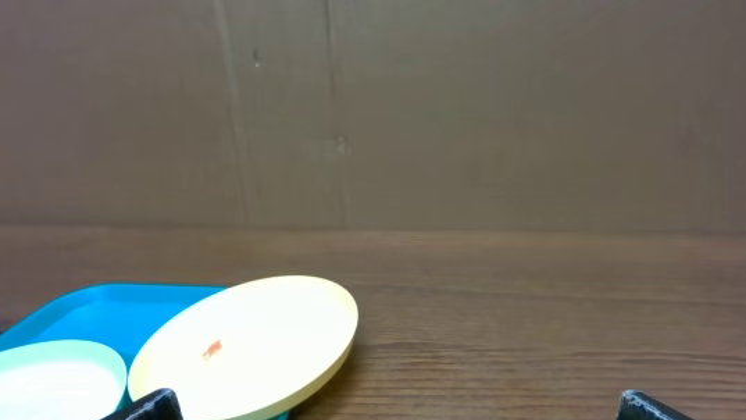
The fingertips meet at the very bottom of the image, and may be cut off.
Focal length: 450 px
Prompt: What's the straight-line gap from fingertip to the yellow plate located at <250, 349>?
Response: Something like 13.0 in.

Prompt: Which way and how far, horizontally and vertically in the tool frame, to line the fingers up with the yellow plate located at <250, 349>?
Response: Shift 5.1 in left and 6.8 in down.

